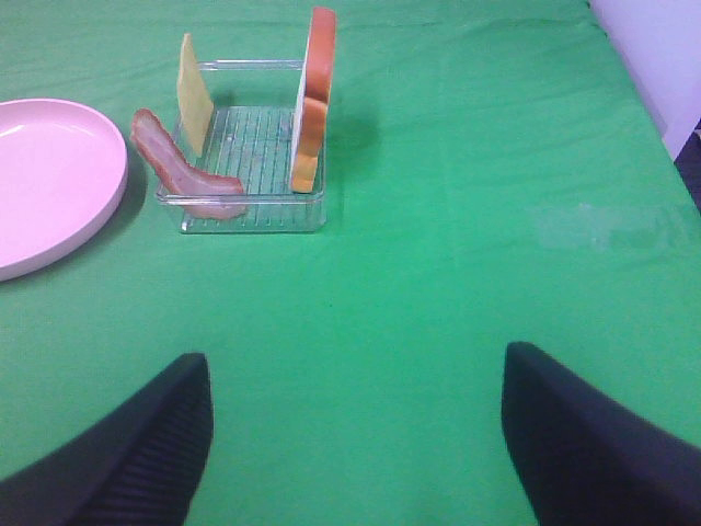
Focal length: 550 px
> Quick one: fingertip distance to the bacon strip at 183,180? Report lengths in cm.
37
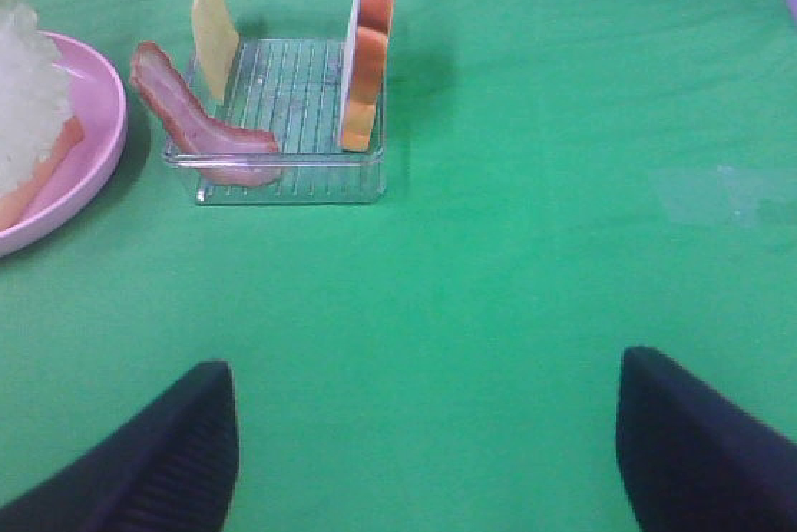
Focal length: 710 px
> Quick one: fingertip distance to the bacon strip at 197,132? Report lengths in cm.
36
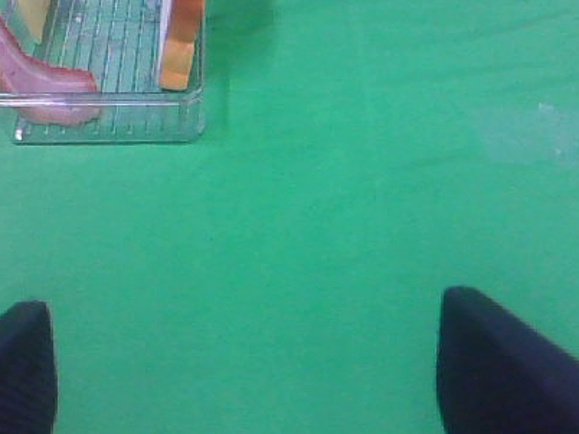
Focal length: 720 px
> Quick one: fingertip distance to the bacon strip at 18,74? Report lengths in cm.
36
